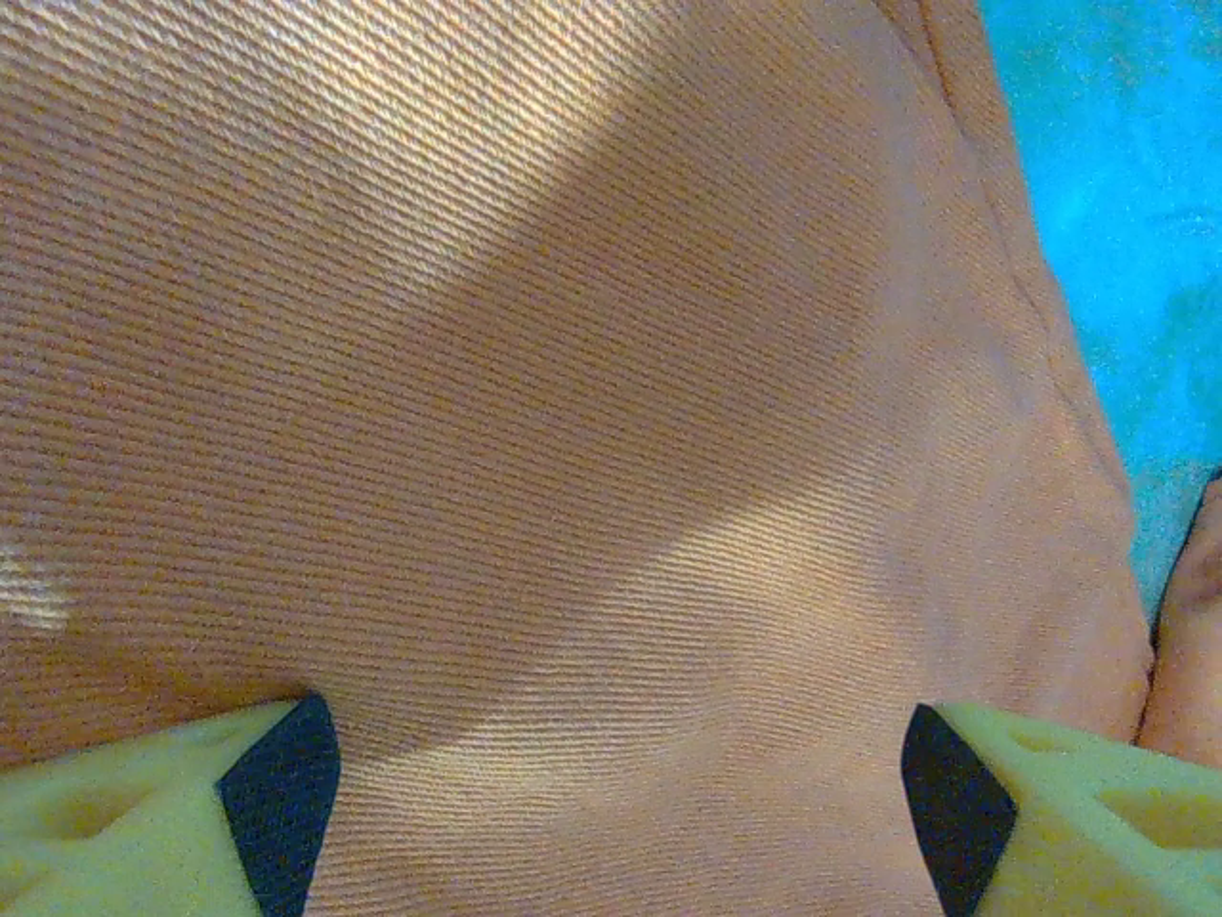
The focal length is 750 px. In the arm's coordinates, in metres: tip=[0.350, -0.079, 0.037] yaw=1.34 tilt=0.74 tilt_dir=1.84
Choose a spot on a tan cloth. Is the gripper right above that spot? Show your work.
Tan cloth: pixel (575, 386)
Going straight down, the gripper lands at: (527, 635)
Gap right in the image ≈ 0.008 m
Gap up in the image ≈ 0.037 m
Image right, in the arm's axes = (cos(yaw), sin(yaw)) = (cos(1.34), sin(1.34)) = (0.229, 0.973)
Image up, in the arm's axes = (-sin(yaw), cos(yaw)) = (-0.973, 0.229)
Move = gap right * image right + gap up * image up = 0.008 * (0.229, 0.973) + 0.037 * (-0.973, 0.229) = (-0.034, 0.016) m
Goal = tip + move = (0.350, -0.079) + (-0.034, 0.016) = (0.316, -0.063) m
Length of the move = sqrt((-0.034)^2 + 0.016^2) = 0.038 m
Lined up (within 0.02 m)? 0.038 >= 0.02, so no
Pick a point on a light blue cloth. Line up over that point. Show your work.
Light blue cloth: pixel (1114, 81)
Going straight down, the gripper lands at: (527, 635)
Gap right in the image ≈ 0.183 m
Gap up in the image ≈ 0.112 m
Image right, in the arm's axes = (cos(yaw), sin(yaw)) = (cos(1.34), sin(1.34)) = (0.229, 0.973)
Image up, in the arm's axes = (-sin(yaw), cos(yaw)) = (-0.973, 0.229)
Move = gap right * image right + gap up * image up = 0.183 * (0.229, 0.973) + 0.112 * (-0.973, 0.229) = (-0.067, 0.204) m
Goal = tip + move = (0.350, -0.079) + (-0.067, 0.204) = (0.283, 0.125) m
Length of the move = sqrt((-0.067)^2 + 0.204^2) = 0.215 m
Lined up already (within 0.02 m)? 0.215 >= 0.02, so no
